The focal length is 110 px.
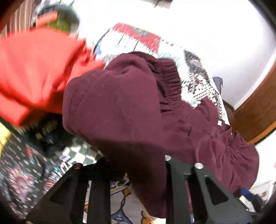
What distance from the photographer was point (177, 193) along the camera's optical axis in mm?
43

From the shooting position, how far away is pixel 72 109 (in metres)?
0.07

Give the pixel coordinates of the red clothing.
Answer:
(36,72)

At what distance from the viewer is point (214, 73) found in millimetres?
1134

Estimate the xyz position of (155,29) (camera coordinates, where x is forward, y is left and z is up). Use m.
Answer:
(0.916, -0.197, 0.914)

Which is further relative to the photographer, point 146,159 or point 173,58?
point 173,58

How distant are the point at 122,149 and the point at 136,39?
0.45m

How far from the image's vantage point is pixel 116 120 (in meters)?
0.07

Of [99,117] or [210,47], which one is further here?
[210,47]

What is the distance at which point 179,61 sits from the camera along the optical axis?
1.324ft

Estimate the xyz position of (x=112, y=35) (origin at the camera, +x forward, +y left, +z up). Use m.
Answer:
(0.319, 0.096, 0.290)

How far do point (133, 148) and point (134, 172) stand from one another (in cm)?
2.0

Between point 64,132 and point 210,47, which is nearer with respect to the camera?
point 64,132

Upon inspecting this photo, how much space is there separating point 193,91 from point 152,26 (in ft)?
3.42

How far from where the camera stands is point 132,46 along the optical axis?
0.35 meters

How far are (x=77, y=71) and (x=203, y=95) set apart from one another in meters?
0.40

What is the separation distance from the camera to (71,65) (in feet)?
0.41

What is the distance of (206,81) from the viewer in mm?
373
